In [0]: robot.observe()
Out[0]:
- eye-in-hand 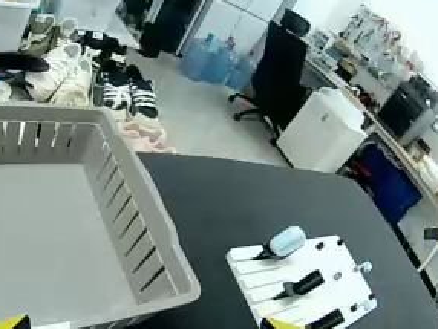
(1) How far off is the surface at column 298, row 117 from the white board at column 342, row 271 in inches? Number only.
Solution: 88.8
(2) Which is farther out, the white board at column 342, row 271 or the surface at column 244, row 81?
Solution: surface at column 244, row 81
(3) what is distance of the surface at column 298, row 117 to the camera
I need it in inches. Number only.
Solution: 104.1
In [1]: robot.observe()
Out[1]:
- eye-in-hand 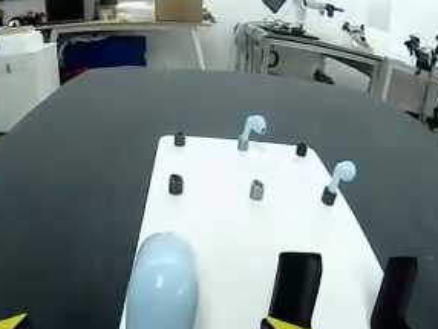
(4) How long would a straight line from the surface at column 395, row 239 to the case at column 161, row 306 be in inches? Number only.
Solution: 8.6
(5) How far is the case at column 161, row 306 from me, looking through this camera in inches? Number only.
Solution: 3.6
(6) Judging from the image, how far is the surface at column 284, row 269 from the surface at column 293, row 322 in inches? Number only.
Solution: 0.9
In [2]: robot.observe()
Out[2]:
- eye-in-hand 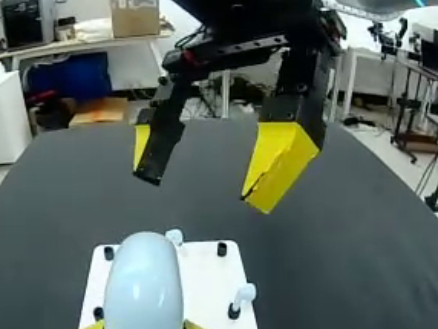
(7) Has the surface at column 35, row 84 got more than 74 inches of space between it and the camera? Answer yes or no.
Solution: Yes
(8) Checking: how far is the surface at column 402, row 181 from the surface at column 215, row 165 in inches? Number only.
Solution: 13.8
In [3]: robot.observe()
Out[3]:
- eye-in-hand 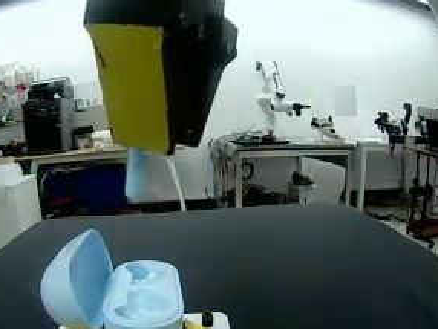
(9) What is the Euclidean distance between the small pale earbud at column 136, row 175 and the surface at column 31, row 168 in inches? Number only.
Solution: 110.5
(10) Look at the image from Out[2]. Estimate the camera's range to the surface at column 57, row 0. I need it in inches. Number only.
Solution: 94.2
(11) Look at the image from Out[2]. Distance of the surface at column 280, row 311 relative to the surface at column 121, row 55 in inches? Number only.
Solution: 116.0
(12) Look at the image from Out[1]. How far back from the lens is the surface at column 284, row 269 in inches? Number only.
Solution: 5.2
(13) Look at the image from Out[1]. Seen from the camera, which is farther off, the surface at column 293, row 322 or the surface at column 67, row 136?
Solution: surface at column 67, row 136
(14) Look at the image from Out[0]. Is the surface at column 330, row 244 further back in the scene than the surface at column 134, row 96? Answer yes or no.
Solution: No
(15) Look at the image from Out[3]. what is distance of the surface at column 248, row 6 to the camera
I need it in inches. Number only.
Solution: 120.4
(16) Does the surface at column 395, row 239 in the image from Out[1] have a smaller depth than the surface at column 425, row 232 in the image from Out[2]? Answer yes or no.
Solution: Yes
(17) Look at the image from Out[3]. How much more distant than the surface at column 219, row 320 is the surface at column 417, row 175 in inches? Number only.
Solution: 85.7
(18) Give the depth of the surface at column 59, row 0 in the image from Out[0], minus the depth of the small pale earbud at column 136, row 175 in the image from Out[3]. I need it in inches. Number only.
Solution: 40.7
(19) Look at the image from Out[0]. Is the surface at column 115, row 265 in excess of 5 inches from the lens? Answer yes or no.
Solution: Yes
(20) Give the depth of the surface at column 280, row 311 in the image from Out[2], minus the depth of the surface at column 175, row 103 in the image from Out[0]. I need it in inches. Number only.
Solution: -88.8
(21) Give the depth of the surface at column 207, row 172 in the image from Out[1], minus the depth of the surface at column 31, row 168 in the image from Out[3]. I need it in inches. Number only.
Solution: -85.6
